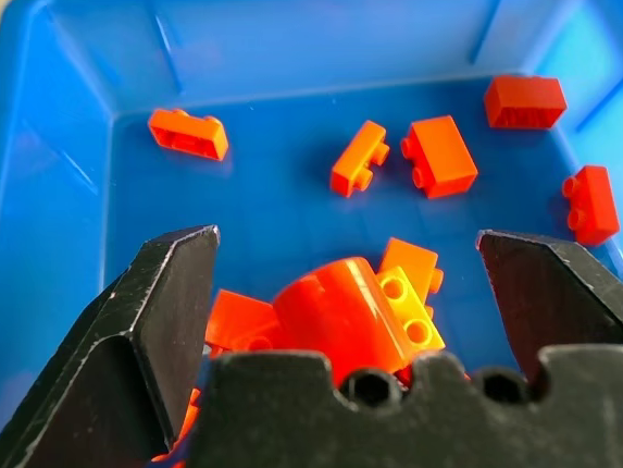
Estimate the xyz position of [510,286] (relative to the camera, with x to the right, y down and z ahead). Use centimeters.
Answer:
(4.2, 1.1, 9.0)

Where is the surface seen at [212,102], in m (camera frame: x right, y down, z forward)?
(-0.046, -0.061, 0.199)

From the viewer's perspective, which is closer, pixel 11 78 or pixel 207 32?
pixel 11 78

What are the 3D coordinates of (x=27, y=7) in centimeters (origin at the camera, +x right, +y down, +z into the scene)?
(-9.5, -7.6, 14.4)

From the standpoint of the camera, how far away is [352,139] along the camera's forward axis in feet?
0.586

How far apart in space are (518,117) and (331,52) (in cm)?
9.0

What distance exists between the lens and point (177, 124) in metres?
0.176

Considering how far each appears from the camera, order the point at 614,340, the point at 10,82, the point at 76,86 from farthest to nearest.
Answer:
1. the point at 76,86
2. the point at 10,82
3. the point at 614,340

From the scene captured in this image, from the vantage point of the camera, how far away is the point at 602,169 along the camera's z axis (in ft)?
0.558

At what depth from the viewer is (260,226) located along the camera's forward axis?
0.171 m

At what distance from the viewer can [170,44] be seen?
6.79 inches

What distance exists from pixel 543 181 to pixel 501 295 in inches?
4.51

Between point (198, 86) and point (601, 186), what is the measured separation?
0.174 meters

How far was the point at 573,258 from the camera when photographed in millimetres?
72

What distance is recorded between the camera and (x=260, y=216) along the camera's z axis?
0.173 meters

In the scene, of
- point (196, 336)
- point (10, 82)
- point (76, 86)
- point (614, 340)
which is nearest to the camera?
point (614, 340)

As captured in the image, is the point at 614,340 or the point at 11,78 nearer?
the point at 614,340

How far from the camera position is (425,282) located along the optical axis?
15.1 cm

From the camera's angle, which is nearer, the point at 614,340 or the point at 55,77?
the point at 614,340

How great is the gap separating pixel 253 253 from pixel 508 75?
0.142 meters

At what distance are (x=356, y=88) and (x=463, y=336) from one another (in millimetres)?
124

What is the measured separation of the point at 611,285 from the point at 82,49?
0.185 meters

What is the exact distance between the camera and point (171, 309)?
0.231ft
